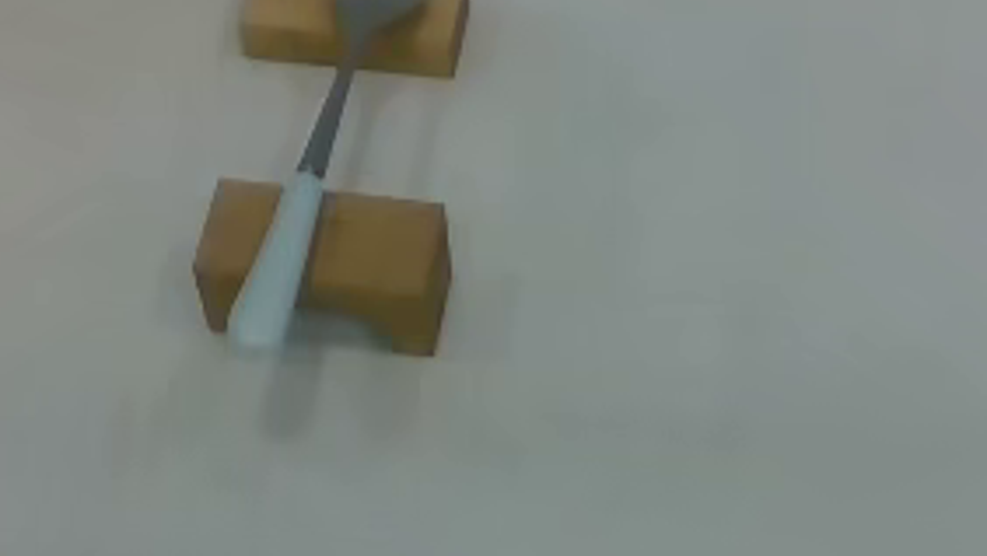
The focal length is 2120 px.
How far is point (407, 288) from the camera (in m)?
0.547
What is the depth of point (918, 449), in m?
0.552
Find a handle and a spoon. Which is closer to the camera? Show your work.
Handle: at (260, 316), depth ≈ 54.3 cm
Spoon: at (376, 1), depth ≈ 61.1 cm
Compare the depths: 54.3 < 61.1
Answer: handle
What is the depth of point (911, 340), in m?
0.568
